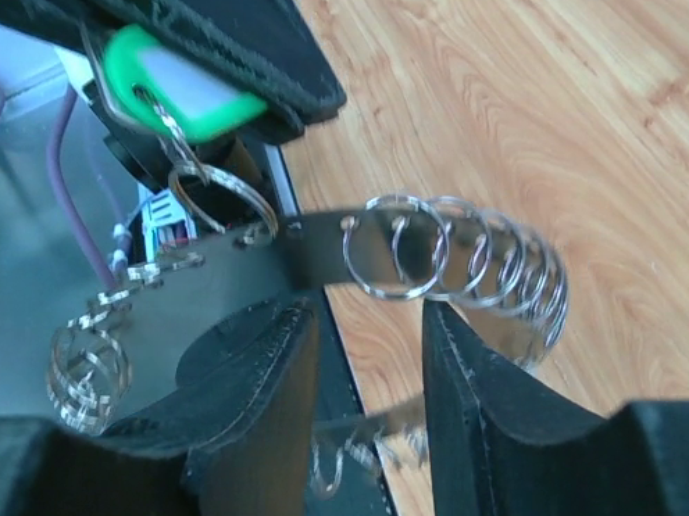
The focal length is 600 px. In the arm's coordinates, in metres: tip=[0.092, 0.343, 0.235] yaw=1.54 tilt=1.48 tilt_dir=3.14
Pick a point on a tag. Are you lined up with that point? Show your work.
Tag: pixel (168, 79)
Where the gripper would land if lowered vertically: (468, 495)
Error right in the picture ≈ -0.008 m
Error up in the picture ≈ 0.009 m
Picture right, in the arm's axes = (cos(yaw), sin(yaw)) = (cos(1.54), sin(1.54)) = (0.031, 1.000)
Picture up, in the arm's axes = (-sin(yaw), cos(yaw)) = (-1.000, 0.031)
Move = error right × picture right + error up × picture up = -0.008 × (0.031, 1.000) + 0.009 × (-1.000, 0.031) = (-0.009, -0.008) m
New position = tip + move = (0.092, 0.343) + (-0.009, -0.008) = (0.083, 0.335) m
Length of the move = √((-0.009)² + (-0.008)²) = 0.012 m
Lined up (within 0.02 m)? 0.012 < 0.02, so yes
